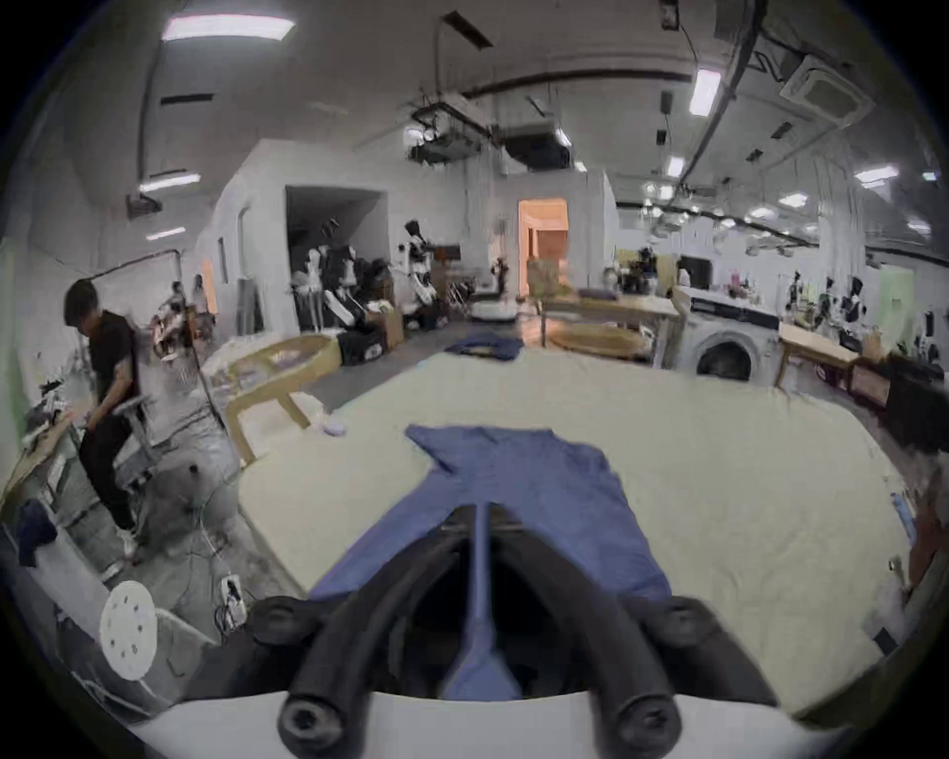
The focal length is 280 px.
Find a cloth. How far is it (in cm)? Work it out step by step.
Position in the image: (486, 344)
Opposite edges: (458, 341), (520, 349)
Size in pixels = sqrt((520 - 458)^2 + (349 - 341)^2) = 63 px
Real size: about 25.1 cm
Depth = focal length * real size / size in pixels = 280 * 25.1 / 63 = 111.6 cm
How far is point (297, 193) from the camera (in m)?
2.977
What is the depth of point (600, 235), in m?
5.110
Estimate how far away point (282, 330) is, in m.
3.159
